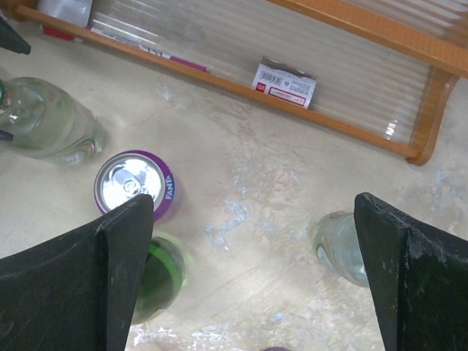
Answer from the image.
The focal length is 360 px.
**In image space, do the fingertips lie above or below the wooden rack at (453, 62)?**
The fingertips appear below the wooden rack at (453, 62) in the picture.

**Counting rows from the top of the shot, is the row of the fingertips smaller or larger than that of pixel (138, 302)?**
The row number is smaller for the fingertips.

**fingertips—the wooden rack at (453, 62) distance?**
The fingertips are 8.8 inches from the wooden rack at (453, 62).

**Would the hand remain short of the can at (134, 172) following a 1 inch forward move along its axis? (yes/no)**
Yes

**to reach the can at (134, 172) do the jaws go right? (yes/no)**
No

